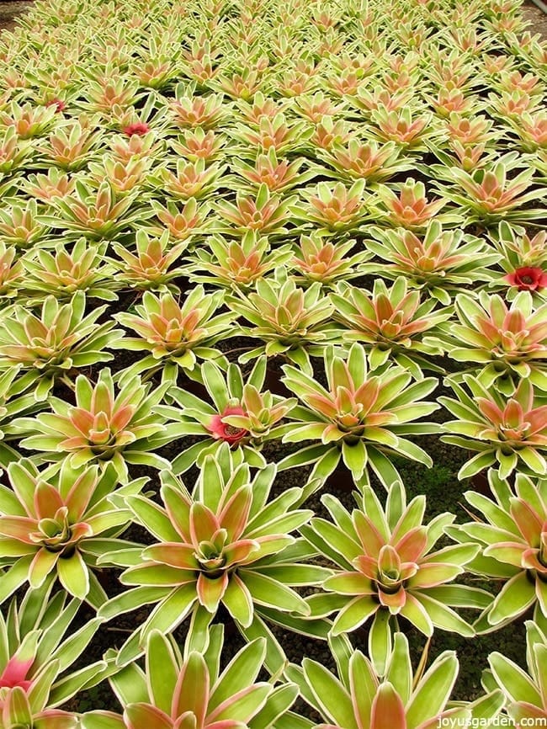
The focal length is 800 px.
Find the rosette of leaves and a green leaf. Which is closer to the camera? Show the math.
Rosette of leaves: at (219, 557), depth ≈ 120.6 cm
Green leaf: at (161, 670), depth ≈ 107.7 cm
Depths: 107.7 < 120.6
Answer: green leaf
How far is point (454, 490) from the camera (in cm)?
151.6
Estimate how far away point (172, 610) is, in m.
1.175
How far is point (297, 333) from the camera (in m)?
1.589
